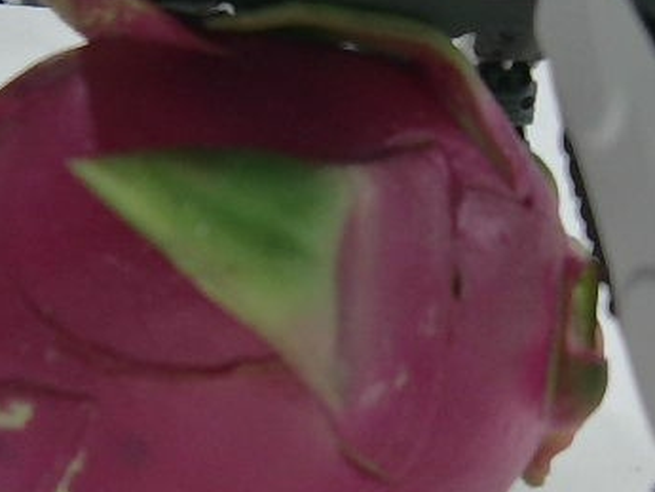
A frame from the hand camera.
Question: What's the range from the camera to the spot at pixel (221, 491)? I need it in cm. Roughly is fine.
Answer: About 11 centimeters.

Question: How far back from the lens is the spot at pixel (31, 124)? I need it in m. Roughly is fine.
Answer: Looks like 0.11 meters.

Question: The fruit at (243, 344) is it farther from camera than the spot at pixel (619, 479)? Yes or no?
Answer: no

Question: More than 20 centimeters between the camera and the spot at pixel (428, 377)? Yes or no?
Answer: no

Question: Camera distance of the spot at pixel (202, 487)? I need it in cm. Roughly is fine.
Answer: Estimated at 11 centimeters.

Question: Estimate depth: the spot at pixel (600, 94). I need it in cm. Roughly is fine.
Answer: The spot at pixel (600, 94) sits about 7 centimeters away.

